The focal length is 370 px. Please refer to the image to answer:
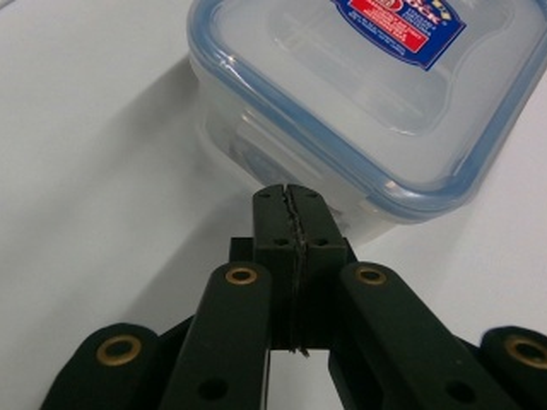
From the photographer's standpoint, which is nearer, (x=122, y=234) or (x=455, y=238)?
(x=122, y=234)

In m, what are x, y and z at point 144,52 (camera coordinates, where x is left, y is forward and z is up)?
(0.055, 0.155, 0.066)

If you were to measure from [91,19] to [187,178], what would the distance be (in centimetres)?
8.7

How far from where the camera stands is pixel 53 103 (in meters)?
0.136

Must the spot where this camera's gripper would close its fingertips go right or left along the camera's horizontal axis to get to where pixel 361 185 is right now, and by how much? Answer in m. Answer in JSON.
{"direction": "right", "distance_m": 0.020}

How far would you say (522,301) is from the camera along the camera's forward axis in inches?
5.92

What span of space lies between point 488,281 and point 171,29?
0.557 feet

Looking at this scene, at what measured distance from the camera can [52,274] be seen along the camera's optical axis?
0.371 feet

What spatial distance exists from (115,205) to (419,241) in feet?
0.381

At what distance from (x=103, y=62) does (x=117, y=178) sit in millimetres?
54

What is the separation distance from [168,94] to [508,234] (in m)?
0.154

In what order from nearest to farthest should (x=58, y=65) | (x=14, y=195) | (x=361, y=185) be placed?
(x=361, y=185)
(x=14, y=195)
(x=58, y=65)

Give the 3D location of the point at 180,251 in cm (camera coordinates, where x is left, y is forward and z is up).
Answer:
(3.2, 12.6, -1.6)

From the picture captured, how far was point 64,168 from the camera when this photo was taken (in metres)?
0.127

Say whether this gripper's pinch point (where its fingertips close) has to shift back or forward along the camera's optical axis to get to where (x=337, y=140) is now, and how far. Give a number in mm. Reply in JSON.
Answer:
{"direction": "back", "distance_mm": 20}

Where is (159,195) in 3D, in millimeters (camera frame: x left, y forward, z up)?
(41, 132, 3)

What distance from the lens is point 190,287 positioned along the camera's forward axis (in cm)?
12.2

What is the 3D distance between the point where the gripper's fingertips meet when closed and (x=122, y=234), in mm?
55

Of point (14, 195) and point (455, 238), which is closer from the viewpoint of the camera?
point (14, 195)

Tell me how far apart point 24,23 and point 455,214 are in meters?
0.196

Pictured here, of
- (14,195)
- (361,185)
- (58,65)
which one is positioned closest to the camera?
(361,185)

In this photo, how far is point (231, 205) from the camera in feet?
0.450

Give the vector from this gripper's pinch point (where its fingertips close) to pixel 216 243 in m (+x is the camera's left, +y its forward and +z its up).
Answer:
(0.022, 0.016, -0.006)

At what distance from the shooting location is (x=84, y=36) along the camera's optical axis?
15.1 centimetres

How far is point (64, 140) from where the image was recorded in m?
0.131

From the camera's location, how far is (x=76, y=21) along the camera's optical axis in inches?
6.02
